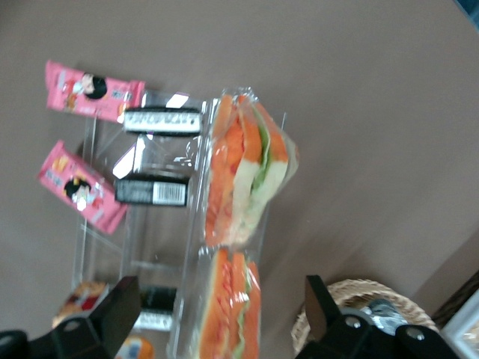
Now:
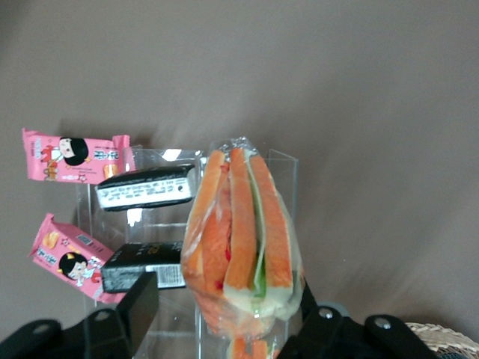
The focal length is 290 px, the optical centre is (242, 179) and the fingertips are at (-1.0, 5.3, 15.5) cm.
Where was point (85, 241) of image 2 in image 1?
[90, 170]
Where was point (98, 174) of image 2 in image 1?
[112, 111]
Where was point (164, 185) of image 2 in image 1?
[180, 117]
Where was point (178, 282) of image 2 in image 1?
[179, 199]
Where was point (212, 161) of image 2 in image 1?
[223, 101]
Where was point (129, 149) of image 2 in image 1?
[143, 93]
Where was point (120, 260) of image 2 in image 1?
[131, 177]
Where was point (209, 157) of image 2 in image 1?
[221, 98]
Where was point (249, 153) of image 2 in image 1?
[252, 100]
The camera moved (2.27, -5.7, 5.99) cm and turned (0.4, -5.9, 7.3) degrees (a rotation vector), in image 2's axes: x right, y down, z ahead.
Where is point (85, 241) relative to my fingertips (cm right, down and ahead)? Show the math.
Match in image 1: (90, 170)
Lens distortion: small
Corrected for the turn = (90, 170) rotated by (-0.4, 5.9, -7.3) degrees = (126, 189)
Parallax in y = 189 - 241 = -52 px
Pixels from centre = 189 - 179 = 10 px
Depth = (focal length * move down - pixels from centre * move ahead) / parallax = (290 * (-5.7) - 10 * 5.99) / (-52) = (-1653 - 59.9) / (-52) = -1712.9 / (-52) = 32.9 cm
Right of the camera ≈ -18.0 cm
Down from the camera ≈ 7.1 cm
Offset = (right, down, depth) - fingertips = (-18.0, 7.1, 32.9) - (-1.0, 5.3, 15.5) = (-17.0, 1.8, 17.4) cm
Between the fingers? no
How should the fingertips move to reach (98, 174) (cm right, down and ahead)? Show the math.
Match in image 1: (112, 111)
Lens distortion: small
Corrected for the turn = (112, 111) rotated by (-0.4, 5.9, -7.3) degrees = (139, 130)
Parallax in y = 130 - 174 = -44 px
Pixels from centre = 130 - 179 = -49 px
Depth = (focal length * move down - pixels from centre * move ahead) / parallax = (290 * (-5.7) - (-49) * 5.99) / (-44) = (-1653 - (-293.51)) / (-44) = -1359.49 / (-44) = 30.9 cm
Right of the camera ≈ -15.5 cm
Down from the camera ≈ -0.6 cm
Offset = (right, down, depth) - fingertips = (-15.5, -0.6, 30.9) - (-1.0, 5.3, 15.5) = (-14.5, -5.9, 15.4) cm
Between the fingers? no
